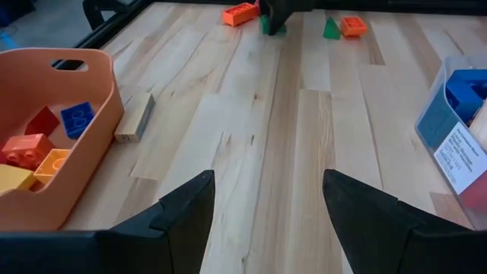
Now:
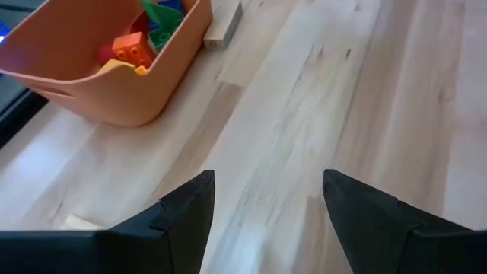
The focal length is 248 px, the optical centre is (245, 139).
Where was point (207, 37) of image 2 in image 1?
[118, 132]
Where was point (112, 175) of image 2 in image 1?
out of view
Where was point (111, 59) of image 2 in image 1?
[1, 165]
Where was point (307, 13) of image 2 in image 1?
[214, 102]
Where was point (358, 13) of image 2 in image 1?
[257, 101]
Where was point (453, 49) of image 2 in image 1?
[329, 131]
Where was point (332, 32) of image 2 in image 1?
[237, 119]
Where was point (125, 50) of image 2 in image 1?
[18, 153]
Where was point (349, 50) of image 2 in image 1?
[253, 136]
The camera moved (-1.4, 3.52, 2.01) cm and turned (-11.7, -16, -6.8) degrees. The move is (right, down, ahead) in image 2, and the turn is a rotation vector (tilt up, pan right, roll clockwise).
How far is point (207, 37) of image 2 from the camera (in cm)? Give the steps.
Same point in image 1: (118, 132)
Lens distortion: small
Without the rotation = (118, 132) rotated by (11.7, 16, 6.8) degrees = (198, 73)
Parallax in y = 73 - 37 = 36 px
Pixels from centre = 73 - 139 = -66 px
Depth = (focal length * move down - pixels from centre * move ahead) / parallax = (248 * 3.52 - (-66) * 2.01) / 36 = (872.96 - (-132.66)) / 36 = 1005.62 / 36 = 27.9 cm
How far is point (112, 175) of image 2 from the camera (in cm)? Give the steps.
Same point in image 1: out of view, so can't triangulate
Depth ~ 22.2 cm
